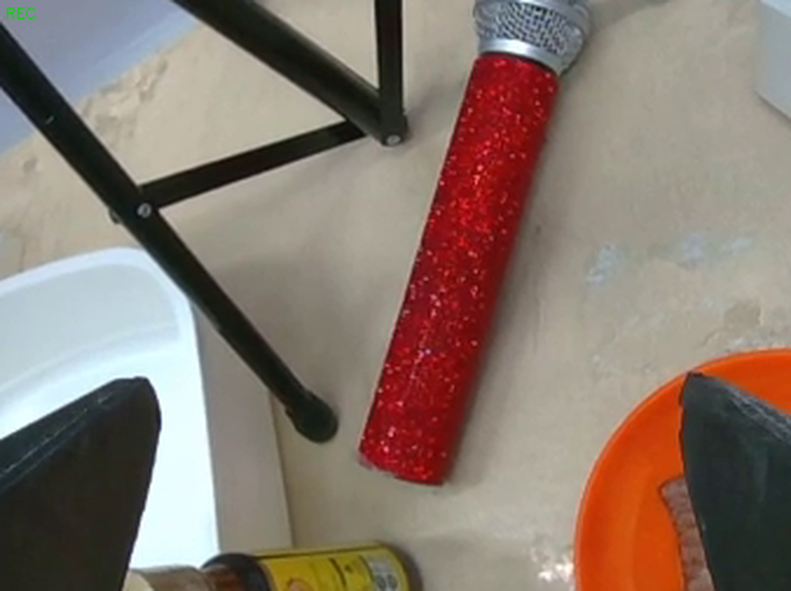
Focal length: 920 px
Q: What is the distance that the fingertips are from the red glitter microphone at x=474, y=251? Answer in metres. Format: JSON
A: {"estimate_m": 0.238}
